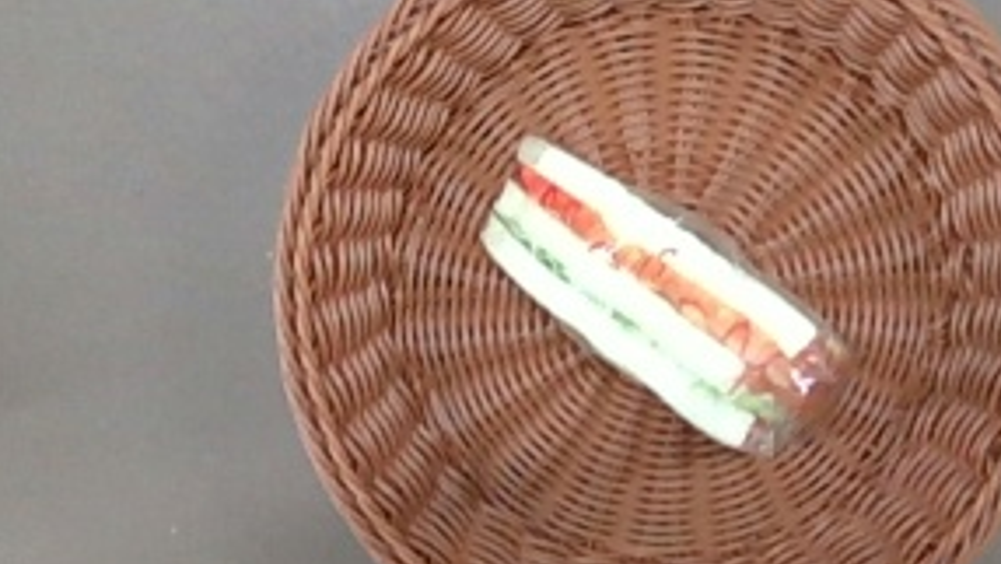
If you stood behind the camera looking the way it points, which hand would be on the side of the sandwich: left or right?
Right
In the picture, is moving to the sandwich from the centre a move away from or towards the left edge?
Away from
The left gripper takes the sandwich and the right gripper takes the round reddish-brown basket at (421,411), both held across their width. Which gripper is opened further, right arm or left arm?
Right arm
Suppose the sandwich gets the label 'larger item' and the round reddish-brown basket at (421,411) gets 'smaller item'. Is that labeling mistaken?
Yes
